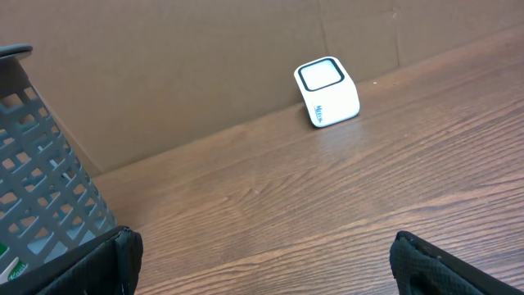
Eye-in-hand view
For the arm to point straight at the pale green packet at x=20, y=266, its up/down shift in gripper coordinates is 11 centimetres down.
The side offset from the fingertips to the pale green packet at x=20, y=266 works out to 20 centimetres left.
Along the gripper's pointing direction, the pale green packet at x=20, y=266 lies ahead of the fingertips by 8 centimetres.
